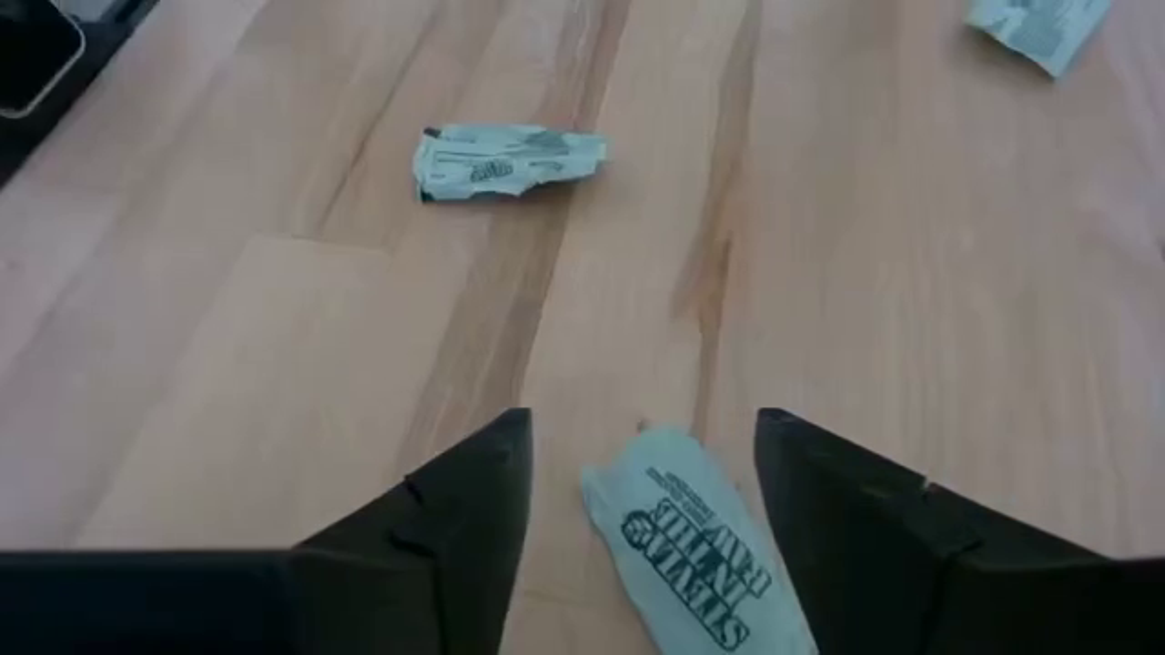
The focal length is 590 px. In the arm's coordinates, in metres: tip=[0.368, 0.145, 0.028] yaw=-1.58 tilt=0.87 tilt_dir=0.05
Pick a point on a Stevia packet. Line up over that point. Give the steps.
Stevia packet: pixel (698, 535)
Where the gripper would land: (640, 468)
Gap right in the picture ≈ 0.012 m
Gap up in the picture ≈ -0.014 m
Picture right, in the arm's axes = (cos(yaw), sin(yaw)) = (cos(-1.58), sin(-1.58)) = (-0.009, -1.000)
Picture up, in the arm's axes = (-sin(yaw), cos(yaw)) = (1.000, -0.009)
Move = gap right · picture right + gap up · picture up = 0.012 · (-0.009, -1.000) + (-0.014) · (1.000, -0.009) = (-0.014, -0.012) m
Target = tip + move = (0.368, 0.145) + (-0.014, -0.012) = (0.354, 0.133) m
Distance to move = √((-0.014)² + (-0.012)²) = 0.018 m
Lined up before the move (within 0.02 m)? 0.018 < 0.02, so yes
